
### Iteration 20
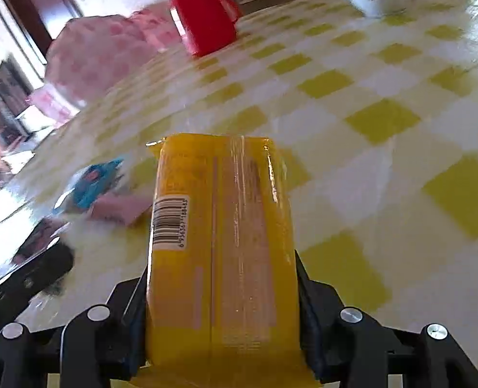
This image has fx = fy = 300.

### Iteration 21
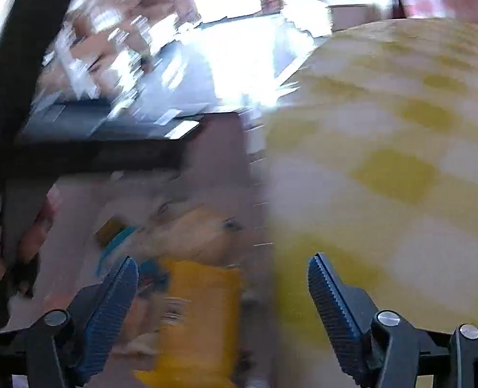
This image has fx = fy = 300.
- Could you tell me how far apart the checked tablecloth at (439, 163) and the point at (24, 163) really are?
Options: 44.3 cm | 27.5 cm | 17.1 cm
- 27.5 cm
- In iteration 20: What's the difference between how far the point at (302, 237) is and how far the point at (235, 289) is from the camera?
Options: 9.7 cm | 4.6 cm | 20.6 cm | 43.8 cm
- 9.7 cm
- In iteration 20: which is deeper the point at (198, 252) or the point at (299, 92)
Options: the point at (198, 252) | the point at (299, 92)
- the point at (299, 92)
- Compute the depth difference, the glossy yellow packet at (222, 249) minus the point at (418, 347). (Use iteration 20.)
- 2.8 cm
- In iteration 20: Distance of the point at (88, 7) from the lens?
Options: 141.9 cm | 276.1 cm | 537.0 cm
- 141.9 cm
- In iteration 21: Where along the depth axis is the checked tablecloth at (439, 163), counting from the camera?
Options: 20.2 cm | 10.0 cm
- 20.2 cm
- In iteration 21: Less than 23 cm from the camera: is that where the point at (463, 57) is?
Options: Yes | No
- No
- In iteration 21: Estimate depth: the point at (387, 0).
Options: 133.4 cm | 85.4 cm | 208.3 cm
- 208.3 cm
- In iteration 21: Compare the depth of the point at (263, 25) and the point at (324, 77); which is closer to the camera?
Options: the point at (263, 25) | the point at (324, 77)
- the point at (324, 77)
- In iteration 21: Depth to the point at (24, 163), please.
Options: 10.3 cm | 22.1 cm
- 10.3 cm
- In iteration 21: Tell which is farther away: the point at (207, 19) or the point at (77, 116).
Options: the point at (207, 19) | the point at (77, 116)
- the point at (207, 19)
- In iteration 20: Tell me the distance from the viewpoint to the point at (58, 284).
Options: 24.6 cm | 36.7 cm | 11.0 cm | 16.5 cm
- 24.6 cm
